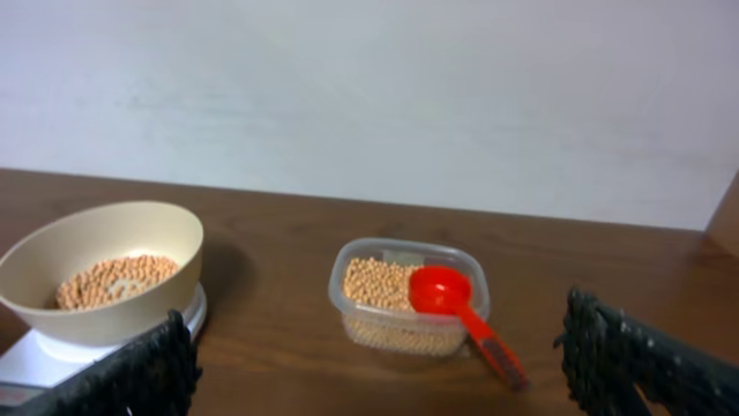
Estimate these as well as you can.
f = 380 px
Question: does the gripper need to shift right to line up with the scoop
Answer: Yes

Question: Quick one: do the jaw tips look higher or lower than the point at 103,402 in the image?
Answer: Higher

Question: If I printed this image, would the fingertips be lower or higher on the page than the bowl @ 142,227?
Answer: Lower

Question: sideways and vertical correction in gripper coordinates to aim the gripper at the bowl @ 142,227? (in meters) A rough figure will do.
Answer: 0.26m to the left, 0.13m down

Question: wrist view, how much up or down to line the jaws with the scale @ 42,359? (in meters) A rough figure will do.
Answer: 0.19m down

